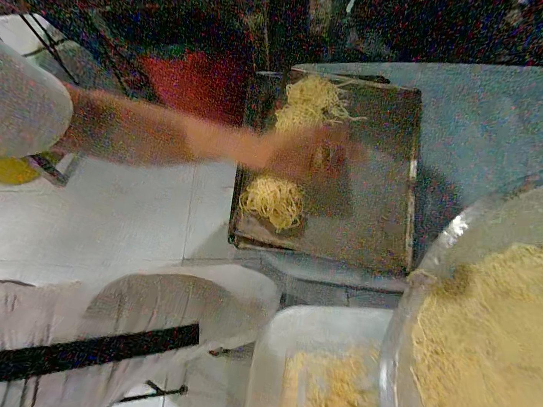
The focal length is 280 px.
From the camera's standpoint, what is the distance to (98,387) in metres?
0.379

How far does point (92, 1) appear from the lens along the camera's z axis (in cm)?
30.9

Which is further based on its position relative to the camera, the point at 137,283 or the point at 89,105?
the point at 137,283

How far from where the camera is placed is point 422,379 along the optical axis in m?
0.423

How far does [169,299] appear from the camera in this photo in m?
0.495

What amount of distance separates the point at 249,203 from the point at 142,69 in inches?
11.16

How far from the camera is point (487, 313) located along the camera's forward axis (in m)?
0.451

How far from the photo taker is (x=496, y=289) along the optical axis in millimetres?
477

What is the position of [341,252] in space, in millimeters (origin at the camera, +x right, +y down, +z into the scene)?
(134, 94, 539)

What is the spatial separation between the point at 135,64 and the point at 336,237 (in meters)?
0.429

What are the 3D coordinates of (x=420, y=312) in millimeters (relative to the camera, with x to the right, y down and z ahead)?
(239, 174, 449)

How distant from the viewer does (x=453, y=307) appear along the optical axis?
0.449m

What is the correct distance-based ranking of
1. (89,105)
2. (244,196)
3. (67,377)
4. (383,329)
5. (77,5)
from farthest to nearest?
(244,196) > (383,329) > (89,105) > (67,377) > (77,5)

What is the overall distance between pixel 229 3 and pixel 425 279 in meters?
0.474

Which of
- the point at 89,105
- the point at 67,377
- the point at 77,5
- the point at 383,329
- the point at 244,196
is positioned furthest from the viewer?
the point at 244,196

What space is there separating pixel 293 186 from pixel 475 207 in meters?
0.306

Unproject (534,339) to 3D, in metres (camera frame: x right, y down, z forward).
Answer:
(0.420, 0.218, 0.449)

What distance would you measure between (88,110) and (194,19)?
0.247 meters

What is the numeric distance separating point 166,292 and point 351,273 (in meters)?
0.341

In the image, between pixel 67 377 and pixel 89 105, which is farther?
pixel 89 105

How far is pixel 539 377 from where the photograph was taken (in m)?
0.432

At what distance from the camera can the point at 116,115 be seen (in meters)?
0.422
